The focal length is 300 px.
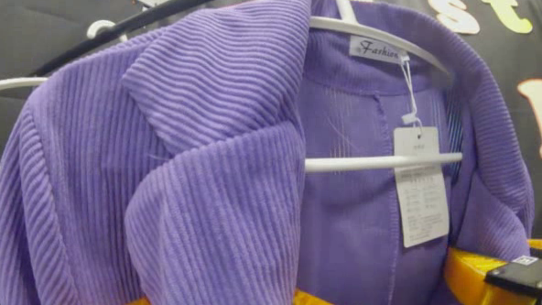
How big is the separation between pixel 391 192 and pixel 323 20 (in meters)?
0.141

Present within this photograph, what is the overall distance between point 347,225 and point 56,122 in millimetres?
182

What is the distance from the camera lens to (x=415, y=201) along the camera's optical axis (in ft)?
0.649

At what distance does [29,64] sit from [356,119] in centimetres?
108.5

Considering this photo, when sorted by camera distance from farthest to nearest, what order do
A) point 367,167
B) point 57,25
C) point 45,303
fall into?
point 57,25 → point 367,167 → point 45,303

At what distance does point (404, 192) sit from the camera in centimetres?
19.7

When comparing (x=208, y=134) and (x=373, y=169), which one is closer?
(x=208, y=134)

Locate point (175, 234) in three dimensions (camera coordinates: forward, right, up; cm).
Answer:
(9.3, -3.2, -3.2)

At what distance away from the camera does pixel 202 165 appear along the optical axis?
0.327ft

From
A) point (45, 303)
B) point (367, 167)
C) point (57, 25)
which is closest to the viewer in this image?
point (45, 303)

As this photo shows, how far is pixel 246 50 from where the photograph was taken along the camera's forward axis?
0.406 ft

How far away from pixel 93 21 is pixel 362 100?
1308 millimetres

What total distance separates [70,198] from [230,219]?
7.2 cm

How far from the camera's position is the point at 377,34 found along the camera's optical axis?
0.188 metres

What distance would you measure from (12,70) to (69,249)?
1.022m

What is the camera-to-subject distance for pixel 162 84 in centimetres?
11.7

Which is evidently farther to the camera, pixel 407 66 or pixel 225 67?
pixel 407 66

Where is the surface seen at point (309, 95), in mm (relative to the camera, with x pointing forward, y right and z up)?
(188, 26, 42)

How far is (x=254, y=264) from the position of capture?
0.305 feet

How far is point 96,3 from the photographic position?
1012 mm

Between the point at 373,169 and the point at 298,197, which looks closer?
the point at 298,197

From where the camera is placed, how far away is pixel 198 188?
98 millimetres

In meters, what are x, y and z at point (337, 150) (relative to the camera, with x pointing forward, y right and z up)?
(0.186, 0.043, 0.001)
